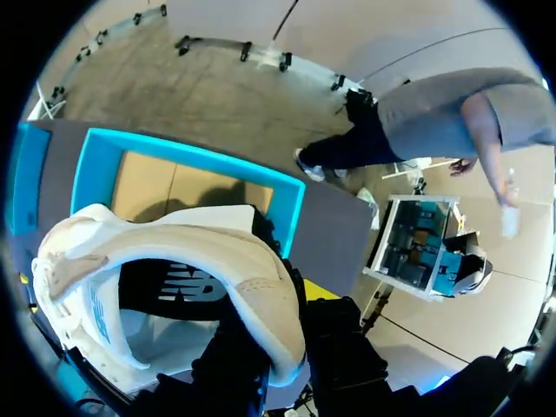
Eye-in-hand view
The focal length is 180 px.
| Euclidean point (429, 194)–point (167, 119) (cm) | 261 |
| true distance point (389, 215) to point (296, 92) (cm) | 136 |
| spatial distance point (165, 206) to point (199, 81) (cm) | 113 |
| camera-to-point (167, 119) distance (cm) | 84 |
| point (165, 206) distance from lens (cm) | 30 |
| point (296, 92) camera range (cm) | 117 |
